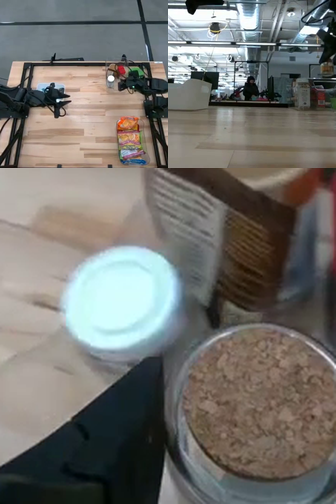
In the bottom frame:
<question>Can you tell how far the spot at (x=39, y=436) is from the camera (cm)? A rough figure will do. Reply in plain English.</question>
<answer>It's roughly 30 centimeters from the lens.</answer>
<question>Which is the far one, the cork-topped jar at pixel (x=263, y=421) or the white-lidded jar at pixel (x=120, y=303)? Reply in plain English.</question>
<answer>Probably the white-lidded jar.</answer>
<question>Estimate the camera's range to the spot at (x=30, y=251). Answer in cm. A rough figure will do. Reply in plain English.</question>
<answer>Maybe 36 centimeters.</answer>
<question>I want to know how far the spot at (x=194, y=297) is from the camera. Answer in cm. A rough figure will do. Reply in plain English.</question>
<answer>Around 25 centimeters.</answer>
